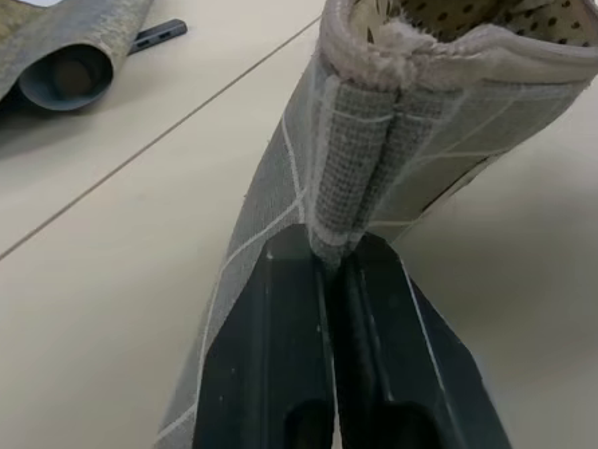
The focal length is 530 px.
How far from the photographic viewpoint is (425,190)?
10.4cm

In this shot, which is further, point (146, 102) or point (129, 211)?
point (146, 102)

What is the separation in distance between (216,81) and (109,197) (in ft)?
0.418

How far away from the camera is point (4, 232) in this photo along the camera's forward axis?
253 millimetres

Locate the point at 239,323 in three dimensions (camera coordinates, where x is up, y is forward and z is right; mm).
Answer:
(-12, 65, -7)

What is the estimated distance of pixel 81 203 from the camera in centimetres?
26.4

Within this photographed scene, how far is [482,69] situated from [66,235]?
0.226m

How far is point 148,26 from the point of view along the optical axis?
1.535 ft

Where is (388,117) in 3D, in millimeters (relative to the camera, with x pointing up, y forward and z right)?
(12, 61, 10)

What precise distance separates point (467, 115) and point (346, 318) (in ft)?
0.104

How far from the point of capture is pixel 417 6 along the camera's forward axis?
0.327 feet

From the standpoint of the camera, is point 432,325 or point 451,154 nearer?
point 432,325

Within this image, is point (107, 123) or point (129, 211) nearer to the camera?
point (129, 211)

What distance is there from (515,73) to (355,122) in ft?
0.079

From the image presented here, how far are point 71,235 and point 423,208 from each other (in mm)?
185

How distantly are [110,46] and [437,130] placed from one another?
31.3 centimetres

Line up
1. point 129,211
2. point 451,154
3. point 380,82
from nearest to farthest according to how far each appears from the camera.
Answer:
point 380,82, point 451,154, point 129,211

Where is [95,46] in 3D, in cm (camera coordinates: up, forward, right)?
(10.9, 31.5, -12.4)

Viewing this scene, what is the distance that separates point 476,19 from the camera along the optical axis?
0.107 m

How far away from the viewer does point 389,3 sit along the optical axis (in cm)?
8.8

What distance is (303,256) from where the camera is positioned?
0.242ft

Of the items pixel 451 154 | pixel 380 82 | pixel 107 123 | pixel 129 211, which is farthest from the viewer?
pixel 107 123

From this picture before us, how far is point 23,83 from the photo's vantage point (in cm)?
31.0
